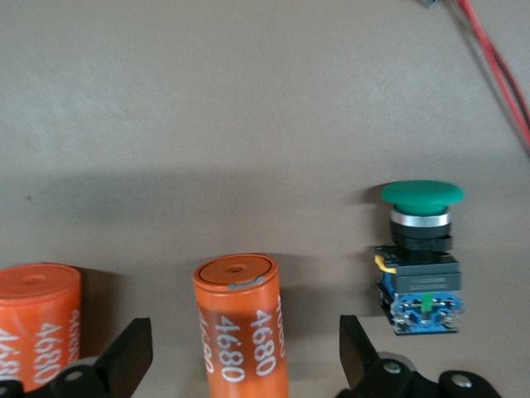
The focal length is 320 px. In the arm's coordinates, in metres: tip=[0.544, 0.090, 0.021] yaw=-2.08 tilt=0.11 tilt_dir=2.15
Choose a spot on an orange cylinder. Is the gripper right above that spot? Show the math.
Orange cylinder: pixel (241, 323)
Spot straight below the gripper: (247, 324)
Gap right in the picture ≈ -0.002 m
Gap up in the picture ≈ 0.006 m
Picture right, in the arm's axes = (cos(yaw), sin(yaw)) = (cos(-2.08), sin(-2.08)) = (-0.487, -0.873)
Picture up, in the arm's axes = (-sin(yaw), cos(yaw)) = (0.873, -0.487)
Move = gap right × picture right + gap up × picture up = -0.002 × (-0.487, -0.873) + 0.006 × (0.873, -0.487) = (0.006, -0.001) m
New position = tip + move = (0.544, 0.090) + (0.006, -0.001) = (0.550, 0.089) m
Length of the move = √(0.006² + (-0.001)²) = 0.006 m
Lined up (within 0.02 m)? 0.006 < 0.02, so yes
